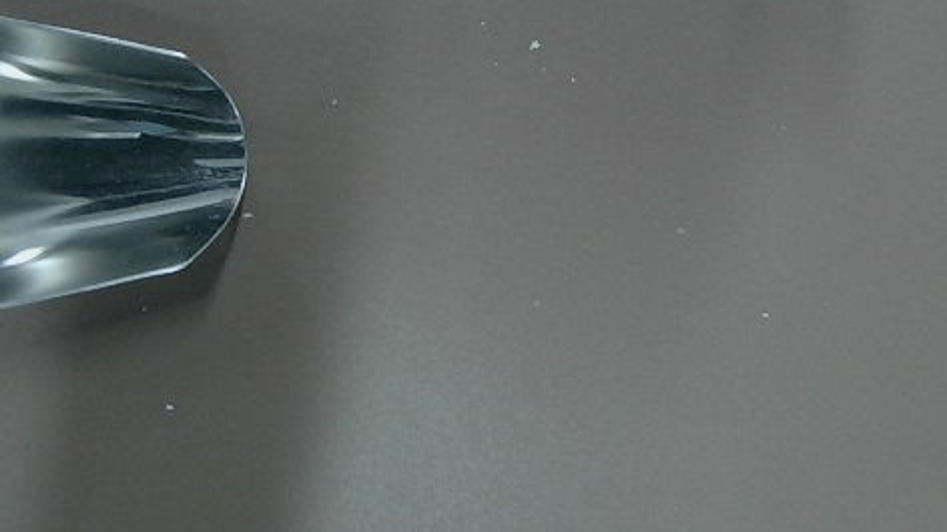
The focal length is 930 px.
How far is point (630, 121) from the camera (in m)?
0.318
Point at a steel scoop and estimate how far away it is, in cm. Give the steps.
Location: (29, 163)
Edge pixels: (43, 25), (43, 300)
Apparent size = 300 − 25 = 275 px
Real size ≈ 9.0 cm
Depth = focal length × real size / apparent size = 930 × 9.0 / 275 = 30.4 cm
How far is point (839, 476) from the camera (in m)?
0.319
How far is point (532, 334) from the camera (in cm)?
31.9
